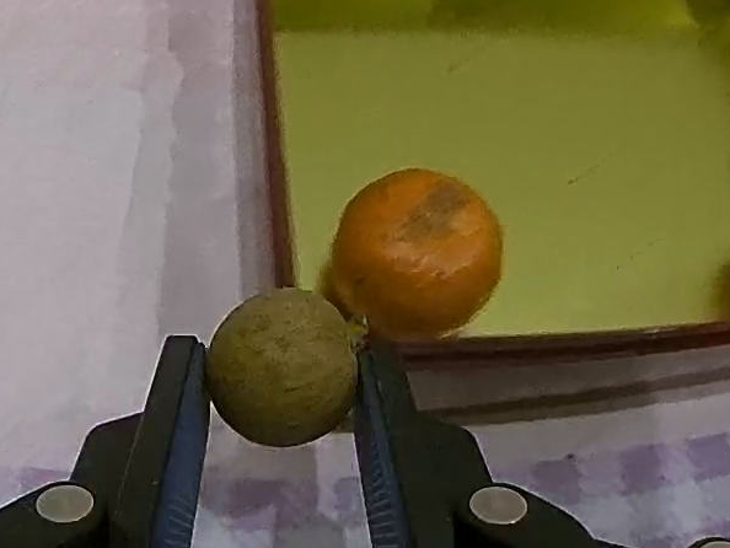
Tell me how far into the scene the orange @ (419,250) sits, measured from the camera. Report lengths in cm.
16.7 centimeters
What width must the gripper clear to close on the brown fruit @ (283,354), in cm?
2.3 centimeters
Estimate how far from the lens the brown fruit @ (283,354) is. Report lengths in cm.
10.9 centimeters
